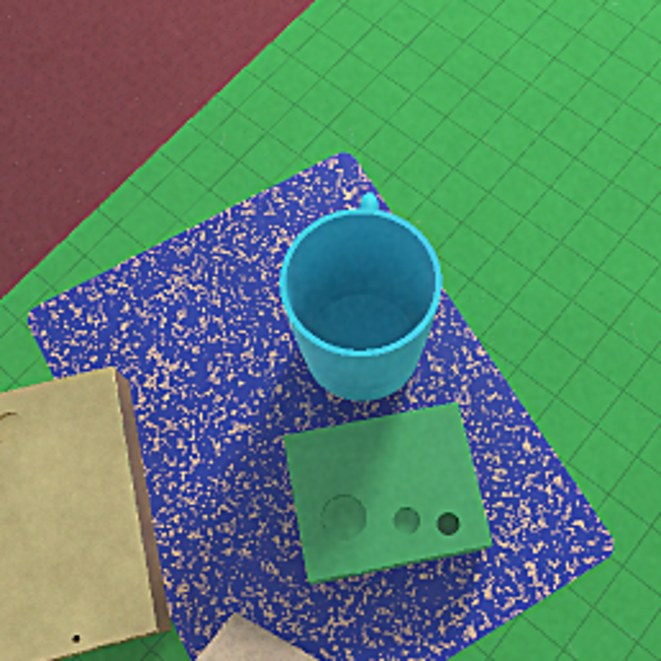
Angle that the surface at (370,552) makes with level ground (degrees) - 0°
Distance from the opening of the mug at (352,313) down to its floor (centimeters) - 9.9 cm
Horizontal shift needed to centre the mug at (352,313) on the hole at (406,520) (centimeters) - 12.6 cm
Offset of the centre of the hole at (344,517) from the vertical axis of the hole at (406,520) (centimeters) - 3.7 cm
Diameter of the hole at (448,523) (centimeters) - 1.4 cm
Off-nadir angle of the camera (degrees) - 22°
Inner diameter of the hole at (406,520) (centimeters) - 1.6 cm
